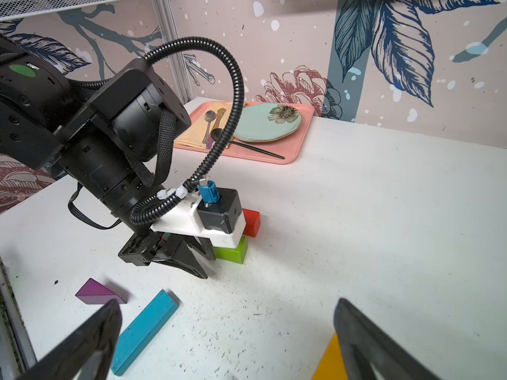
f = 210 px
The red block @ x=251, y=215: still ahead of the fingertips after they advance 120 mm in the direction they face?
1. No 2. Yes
2.
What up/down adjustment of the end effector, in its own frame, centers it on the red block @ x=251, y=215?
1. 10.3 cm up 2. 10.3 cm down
2.
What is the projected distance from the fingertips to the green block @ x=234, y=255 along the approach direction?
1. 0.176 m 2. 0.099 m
1.
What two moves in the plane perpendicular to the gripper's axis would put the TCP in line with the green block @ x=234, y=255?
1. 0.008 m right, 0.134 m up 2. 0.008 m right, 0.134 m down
2.
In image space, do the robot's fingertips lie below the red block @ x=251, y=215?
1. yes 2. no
1.
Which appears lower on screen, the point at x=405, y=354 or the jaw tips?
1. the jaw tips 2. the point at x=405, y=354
2.
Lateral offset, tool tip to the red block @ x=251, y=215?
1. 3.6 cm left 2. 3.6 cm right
2.
